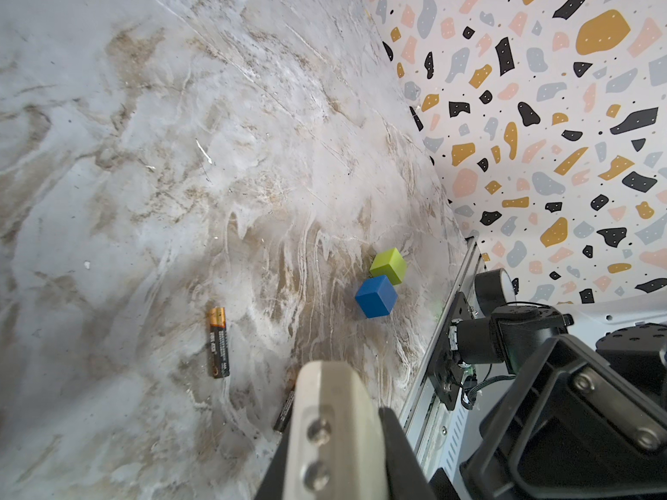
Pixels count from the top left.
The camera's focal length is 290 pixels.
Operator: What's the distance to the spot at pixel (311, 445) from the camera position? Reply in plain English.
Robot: About 5.9 centimetres from the camera.
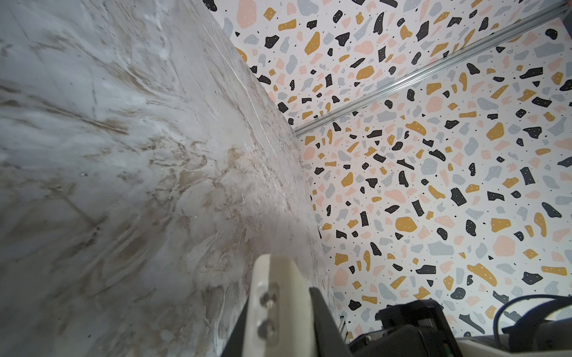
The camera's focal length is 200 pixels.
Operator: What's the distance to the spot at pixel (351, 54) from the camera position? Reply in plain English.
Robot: About 65.3 centimetres from the camera.
